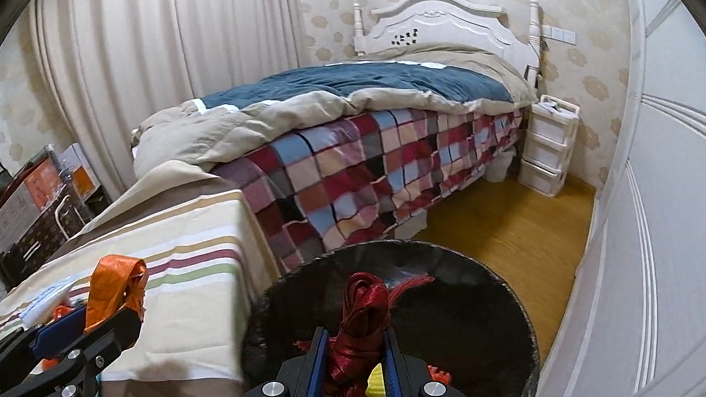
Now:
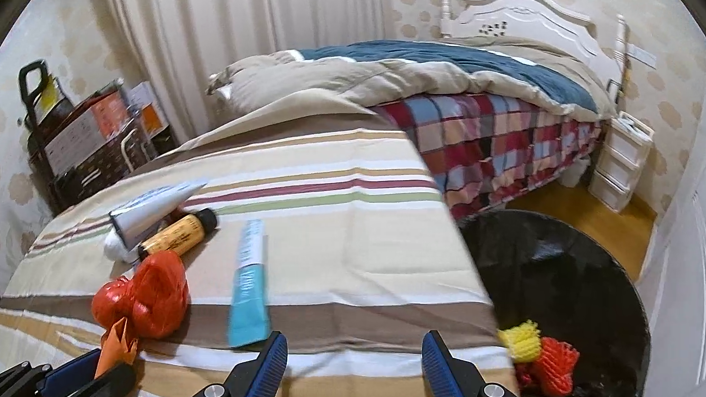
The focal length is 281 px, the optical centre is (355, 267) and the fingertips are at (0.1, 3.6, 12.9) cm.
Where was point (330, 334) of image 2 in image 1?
out of view
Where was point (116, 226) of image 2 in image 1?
[23, 326]
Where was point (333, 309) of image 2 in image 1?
[129, 384]
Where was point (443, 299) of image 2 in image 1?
[192, 375]
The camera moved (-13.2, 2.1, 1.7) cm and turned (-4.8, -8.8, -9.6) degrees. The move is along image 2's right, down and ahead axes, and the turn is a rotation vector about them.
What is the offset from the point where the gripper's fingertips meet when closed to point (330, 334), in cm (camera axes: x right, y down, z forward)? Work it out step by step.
In image 1: out of view, so can't triangulate
Depth ≈ 13.6 cm
Right of the camera = (x − centre x) × depth ÷ focal length = (330 − 355) × 13.6 ÷ 281 = -1.2 cm
Down from the camera = (y − centre y) × depth ÷ focal length = (334 − 267) × 13.6 ÷ 281 = 3.2 cm
From the fingertips = (right, down, depth) − fingertips = (-1.2, 3.2, 13.6) − (0.1, 3.6, 12.9) = (-1.3, -0.4, 0.7) cm
Would the fingertips close on that exact spot? maybe
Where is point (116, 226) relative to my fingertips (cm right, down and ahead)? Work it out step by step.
In image 1: (23, 326)
Lens distortion: too large to triangulate
Depth ≈ 14.6 cm
Right of the camera ≈ -17.3 cm
Down from the camera ≈ -2.9 cm
From the fingertips = (right, down, depth) − fingertips = (-17.3, -2.9, 14.6) − (0.1, 3.6, 12.9) = (-17.4, -6.5, 1.7) cm
Would the fingertips close on that exact spot? no
